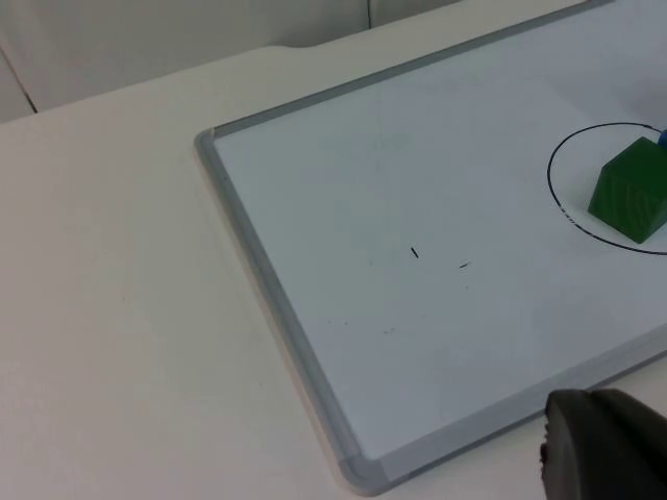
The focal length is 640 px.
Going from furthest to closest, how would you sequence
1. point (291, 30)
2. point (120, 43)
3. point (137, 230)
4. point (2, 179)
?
point (291, 30), point (120, 43), point (2, 179), point (137, 230)

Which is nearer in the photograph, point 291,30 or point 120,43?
point 120,43

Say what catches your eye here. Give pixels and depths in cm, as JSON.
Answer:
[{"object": "green cube", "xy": [632, 193], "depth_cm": 46.9}]

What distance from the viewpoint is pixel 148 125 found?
2.135 ft

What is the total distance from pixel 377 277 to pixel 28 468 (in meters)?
0.27

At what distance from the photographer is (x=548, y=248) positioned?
1.629 ft

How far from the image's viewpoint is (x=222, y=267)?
20.35 inches

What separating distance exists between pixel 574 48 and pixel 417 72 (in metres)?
0.17

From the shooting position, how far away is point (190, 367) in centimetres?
45.7

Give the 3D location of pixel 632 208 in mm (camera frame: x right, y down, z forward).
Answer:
(218, -39, 477)

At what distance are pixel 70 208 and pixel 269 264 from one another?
20.2 centimetres

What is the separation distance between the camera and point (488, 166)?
0.56m

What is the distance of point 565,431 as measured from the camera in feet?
0.34

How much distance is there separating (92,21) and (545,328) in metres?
0.52

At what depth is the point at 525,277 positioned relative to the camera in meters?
0.48

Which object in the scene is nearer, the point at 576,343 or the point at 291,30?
the point at 576,343

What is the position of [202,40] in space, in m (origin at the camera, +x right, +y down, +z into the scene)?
(-0.148, -0.243, 0.708)

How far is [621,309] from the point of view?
455mm
